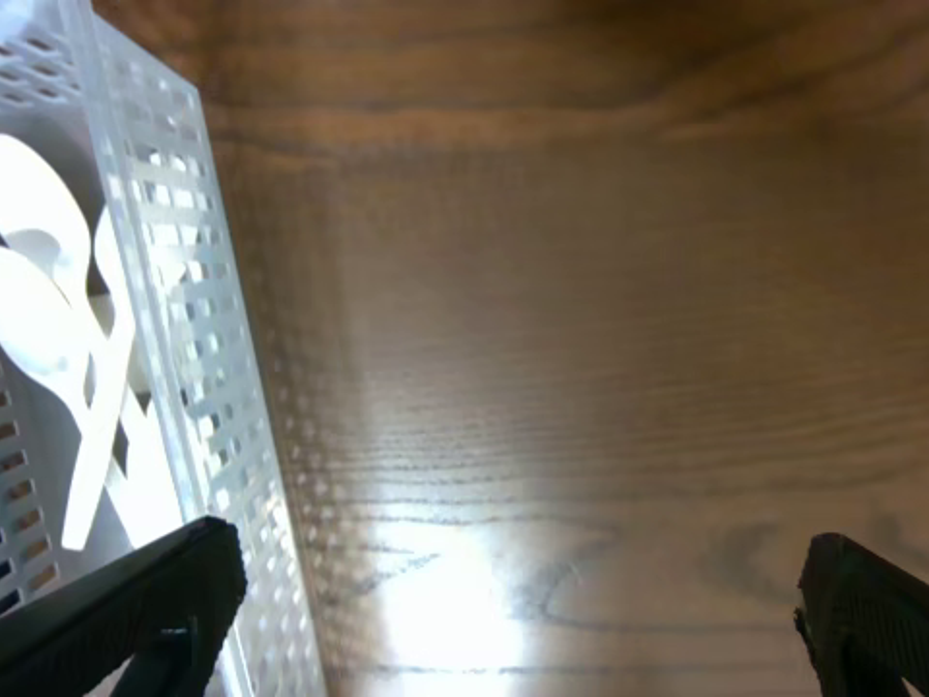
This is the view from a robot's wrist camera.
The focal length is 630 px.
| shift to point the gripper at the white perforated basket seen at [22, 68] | left by 0.18 m; up by 0.07 m |
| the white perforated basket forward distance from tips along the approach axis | 0.17 m |
